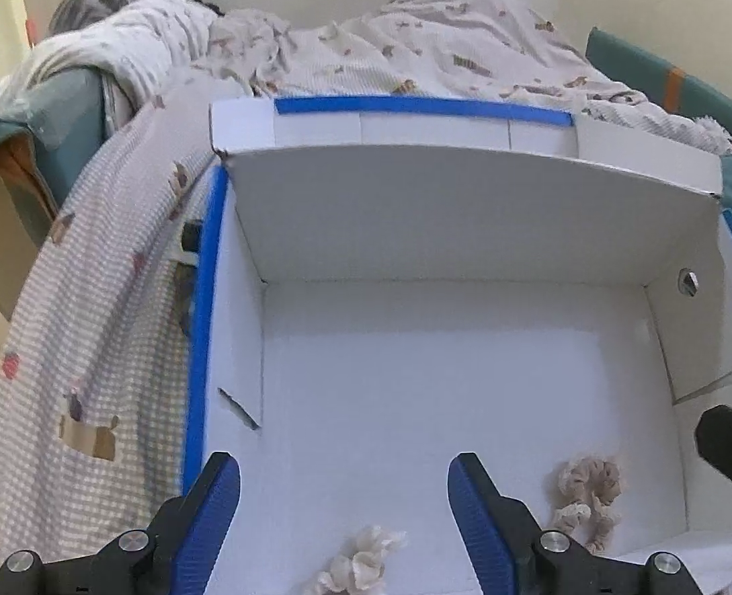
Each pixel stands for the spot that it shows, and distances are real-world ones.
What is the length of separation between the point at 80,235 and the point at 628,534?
521mm

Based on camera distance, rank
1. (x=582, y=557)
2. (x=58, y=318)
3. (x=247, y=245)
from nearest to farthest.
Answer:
(x=582, y=557) → (x=247, y=245) → (x=58, y=318)

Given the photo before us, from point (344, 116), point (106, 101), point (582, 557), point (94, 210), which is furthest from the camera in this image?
point (106, 101)

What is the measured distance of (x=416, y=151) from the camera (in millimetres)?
200

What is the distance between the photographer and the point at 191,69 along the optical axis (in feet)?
2.330

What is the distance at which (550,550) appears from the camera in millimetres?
66

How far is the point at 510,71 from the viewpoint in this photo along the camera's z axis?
942 mm

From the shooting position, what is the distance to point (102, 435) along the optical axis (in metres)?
0.249

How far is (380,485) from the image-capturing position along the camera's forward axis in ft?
0.762

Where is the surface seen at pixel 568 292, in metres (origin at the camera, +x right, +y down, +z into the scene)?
(0.161, -0.008, 0.304)

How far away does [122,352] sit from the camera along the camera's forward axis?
295 millimetres

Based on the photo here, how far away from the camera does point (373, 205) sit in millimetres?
232

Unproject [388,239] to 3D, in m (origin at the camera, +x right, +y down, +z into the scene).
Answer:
(0.014, -0.037, 0.260)

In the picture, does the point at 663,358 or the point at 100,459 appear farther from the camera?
the point at 663,358

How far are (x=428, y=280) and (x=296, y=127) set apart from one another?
8.82 inches

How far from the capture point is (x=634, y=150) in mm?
318

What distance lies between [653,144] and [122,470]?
505mm

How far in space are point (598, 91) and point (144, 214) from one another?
1.043m

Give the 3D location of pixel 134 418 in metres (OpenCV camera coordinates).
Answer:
(-0.168, 0.084, 0.257)

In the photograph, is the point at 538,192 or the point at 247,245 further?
the point at 247,245

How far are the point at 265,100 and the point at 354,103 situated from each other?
94 mm

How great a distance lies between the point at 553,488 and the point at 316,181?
0.238 meters

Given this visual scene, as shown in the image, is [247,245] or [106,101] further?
[106,101]
